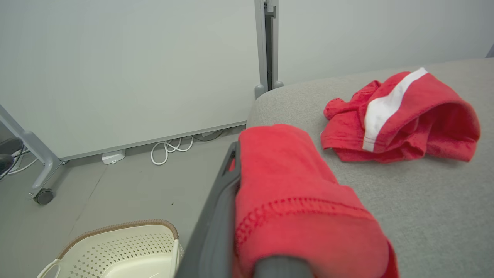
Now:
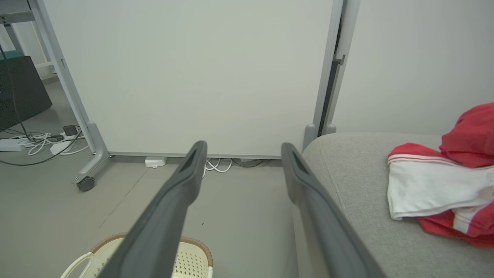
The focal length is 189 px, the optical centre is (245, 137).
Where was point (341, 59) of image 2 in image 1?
[273, 12]
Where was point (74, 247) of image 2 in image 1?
[48, 259]
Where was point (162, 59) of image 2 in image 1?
[81, 45]
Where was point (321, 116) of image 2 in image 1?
[267, 74]
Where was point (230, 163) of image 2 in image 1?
[192, 141]
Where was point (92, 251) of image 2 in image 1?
[59, 258]
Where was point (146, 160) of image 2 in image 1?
[103, 158]
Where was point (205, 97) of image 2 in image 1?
[143, 78]
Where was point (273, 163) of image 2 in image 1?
[235, 131]
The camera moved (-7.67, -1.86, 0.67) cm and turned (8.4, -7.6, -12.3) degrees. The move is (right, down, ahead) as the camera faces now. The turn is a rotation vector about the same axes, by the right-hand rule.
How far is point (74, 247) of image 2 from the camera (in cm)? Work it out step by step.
Match in image 1: (48, 259)
Lens distortion: too large to triangulate
Estimated depth ≈ 56.9 cm
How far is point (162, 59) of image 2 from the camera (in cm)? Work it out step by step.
Match in image 1: (81, 45)
Lens distortion: too large to triangulate
Estimated depth ≈ 66.4 cm
